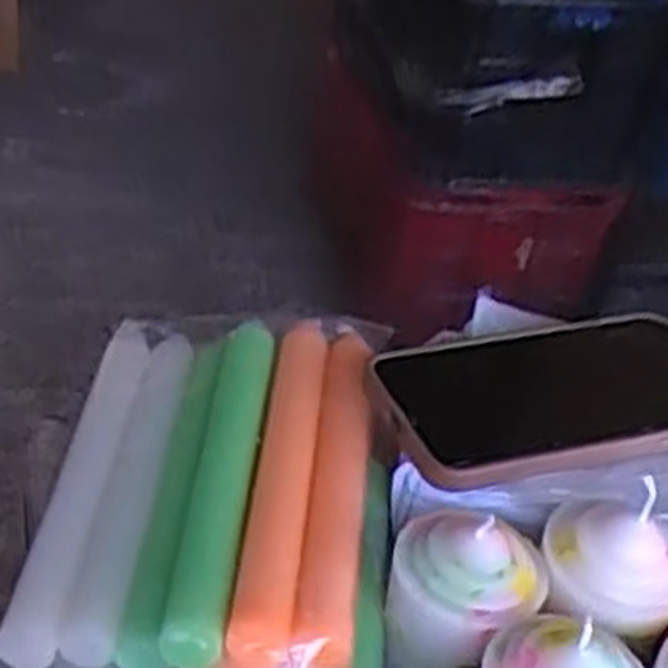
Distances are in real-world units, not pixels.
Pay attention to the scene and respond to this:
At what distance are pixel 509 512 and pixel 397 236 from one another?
122.9 centimetres

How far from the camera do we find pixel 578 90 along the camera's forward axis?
1.586 m

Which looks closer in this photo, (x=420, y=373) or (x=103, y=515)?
(x=103, y=515)

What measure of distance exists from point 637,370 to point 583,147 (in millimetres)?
1126

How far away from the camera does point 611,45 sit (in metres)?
1.533

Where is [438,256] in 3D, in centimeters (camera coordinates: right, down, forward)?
(15.1, -11.1, 176.6)

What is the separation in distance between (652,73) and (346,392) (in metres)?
1.179

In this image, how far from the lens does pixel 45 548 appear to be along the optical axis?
1.539 feet

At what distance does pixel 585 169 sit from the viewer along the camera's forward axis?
1692 millimetres

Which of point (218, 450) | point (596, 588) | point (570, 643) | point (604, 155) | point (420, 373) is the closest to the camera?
point (570, 643)

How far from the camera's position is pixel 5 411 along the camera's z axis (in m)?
1.637

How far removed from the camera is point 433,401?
56.5cm

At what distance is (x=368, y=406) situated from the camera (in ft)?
1.716

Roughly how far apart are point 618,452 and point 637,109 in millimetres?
1199

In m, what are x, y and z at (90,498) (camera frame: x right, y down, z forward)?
(-0.102, 0.069, 0.486)

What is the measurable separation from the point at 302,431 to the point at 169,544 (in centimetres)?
8.2

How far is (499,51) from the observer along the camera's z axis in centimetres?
153.1

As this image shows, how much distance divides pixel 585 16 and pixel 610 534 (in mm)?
1186

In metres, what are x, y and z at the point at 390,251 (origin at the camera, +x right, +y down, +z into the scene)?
(0.080, -0.116, 1.723)

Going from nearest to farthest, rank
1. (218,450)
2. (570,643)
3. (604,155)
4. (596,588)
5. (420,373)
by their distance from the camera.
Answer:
1. (570,643)
2. (596,588)
3. (218,450)
4. (420,373)
5. (604,155)

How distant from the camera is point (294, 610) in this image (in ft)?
1.393

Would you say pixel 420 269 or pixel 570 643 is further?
pixel 420 269
